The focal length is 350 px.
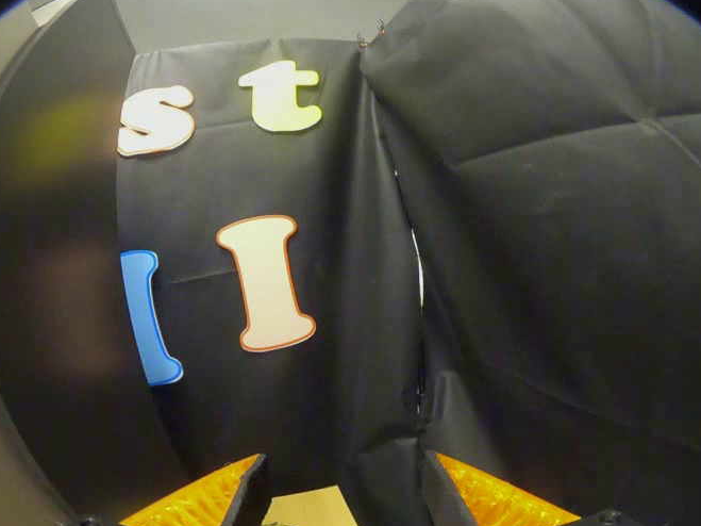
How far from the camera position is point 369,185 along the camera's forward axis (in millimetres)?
796

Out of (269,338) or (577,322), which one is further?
(269,338)

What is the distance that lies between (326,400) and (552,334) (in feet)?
1.783

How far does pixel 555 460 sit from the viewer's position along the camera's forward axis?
14.34 inches

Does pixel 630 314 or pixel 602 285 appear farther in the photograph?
pixel 602 285

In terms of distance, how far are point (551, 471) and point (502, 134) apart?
1.907 ft

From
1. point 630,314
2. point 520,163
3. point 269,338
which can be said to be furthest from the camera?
point 269,338

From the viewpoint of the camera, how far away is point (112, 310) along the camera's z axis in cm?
38.0

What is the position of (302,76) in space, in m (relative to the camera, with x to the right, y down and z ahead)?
(-0.124, -0.586, 0.797)

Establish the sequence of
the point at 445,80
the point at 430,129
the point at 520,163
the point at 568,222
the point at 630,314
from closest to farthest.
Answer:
the point at 630,314 → the point at 568,222 → the point at 520,163 → the point at 445,80 → the point at 430,129

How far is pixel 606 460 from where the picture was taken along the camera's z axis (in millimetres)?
271

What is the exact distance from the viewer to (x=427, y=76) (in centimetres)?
56.6

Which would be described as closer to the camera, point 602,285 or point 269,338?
point 602,285

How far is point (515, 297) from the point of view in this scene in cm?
45.5

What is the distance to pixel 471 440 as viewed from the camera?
0.603 m

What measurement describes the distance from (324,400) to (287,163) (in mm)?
632

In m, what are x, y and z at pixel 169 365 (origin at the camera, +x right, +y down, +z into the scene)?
(-0.361, 0.218, 0.578)

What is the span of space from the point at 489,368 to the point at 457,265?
21.5cm

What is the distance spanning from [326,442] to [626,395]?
0.682m

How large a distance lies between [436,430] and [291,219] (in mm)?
636

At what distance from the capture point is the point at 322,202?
771mm

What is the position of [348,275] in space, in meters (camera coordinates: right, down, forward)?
(-0.005, 0.031, 0.770)

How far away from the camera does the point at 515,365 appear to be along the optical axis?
0.465m
